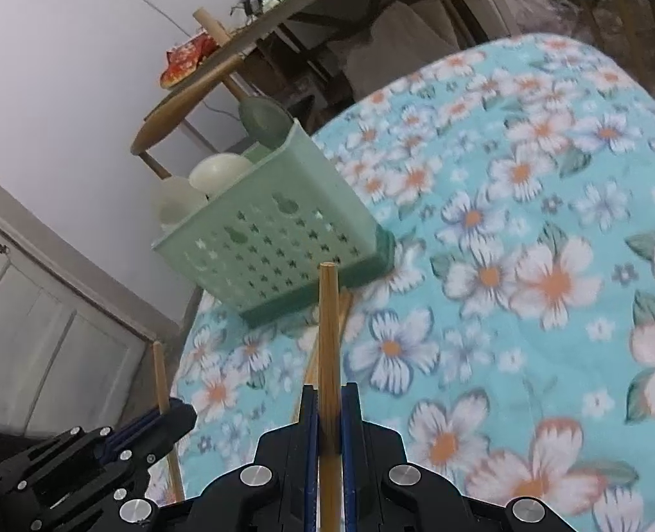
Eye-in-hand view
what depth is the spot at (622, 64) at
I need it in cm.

99.6 centimetres

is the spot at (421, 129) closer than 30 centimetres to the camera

no

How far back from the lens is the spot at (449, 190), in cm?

34.5 centimetres

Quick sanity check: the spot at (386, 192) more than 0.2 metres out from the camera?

yes

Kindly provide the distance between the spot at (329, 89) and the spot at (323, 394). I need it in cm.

148.2 centimetres

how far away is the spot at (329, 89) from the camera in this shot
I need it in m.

1.407 metres

